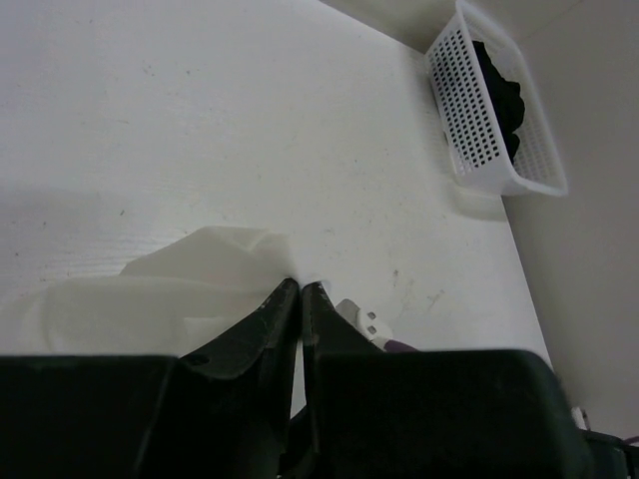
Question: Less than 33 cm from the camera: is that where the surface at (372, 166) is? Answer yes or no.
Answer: no

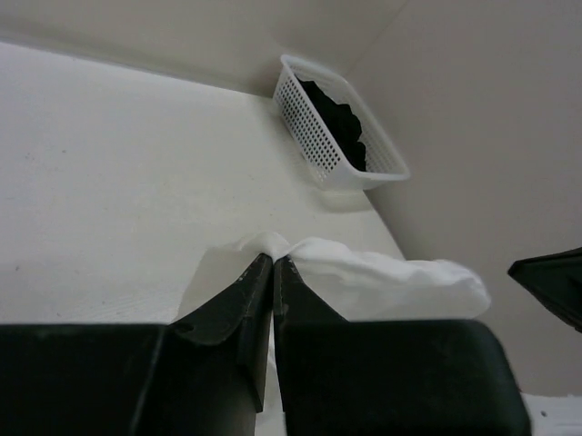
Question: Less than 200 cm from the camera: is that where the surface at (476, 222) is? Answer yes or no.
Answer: yes

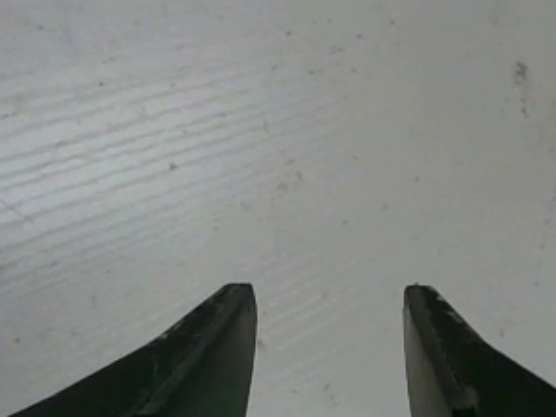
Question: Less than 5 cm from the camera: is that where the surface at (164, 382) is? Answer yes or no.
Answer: no

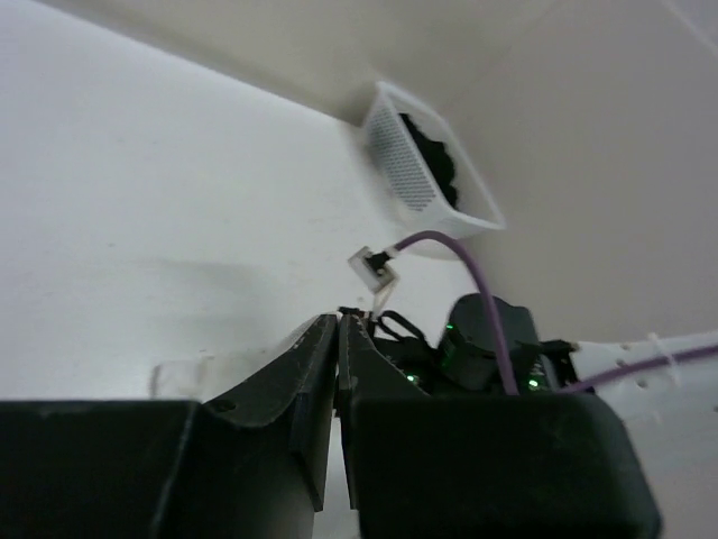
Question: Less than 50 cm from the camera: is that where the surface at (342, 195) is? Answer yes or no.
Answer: no

